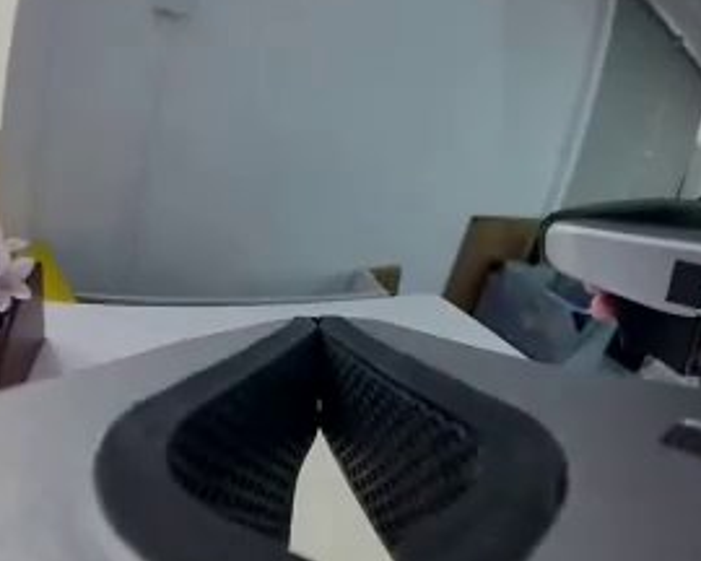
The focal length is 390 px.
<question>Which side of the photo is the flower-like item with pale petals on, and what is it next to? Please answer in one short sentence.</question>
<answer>It is at the left edge of the photo, next to a dark reddish-brown object.</answer>
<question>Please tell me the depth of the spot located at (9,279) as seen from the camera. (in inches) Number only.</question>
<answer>13.1</answer>
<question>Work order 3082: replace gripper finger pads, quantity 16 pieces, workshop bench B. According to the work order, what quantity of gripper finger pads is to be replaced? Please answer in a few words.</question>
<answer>16 pieces</answer>
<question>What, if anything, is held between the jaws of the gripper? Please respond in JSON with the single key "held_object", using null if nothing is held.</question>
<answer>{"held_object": null}</answer>
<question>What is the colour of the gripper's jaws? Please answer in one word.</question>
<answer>Black</answer>
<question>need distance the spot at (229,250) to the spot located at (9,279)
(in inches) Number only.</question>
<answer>33.6</answer>
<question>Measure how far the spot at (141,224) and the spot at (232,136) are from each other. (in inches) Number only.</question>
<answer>14.0</answer>
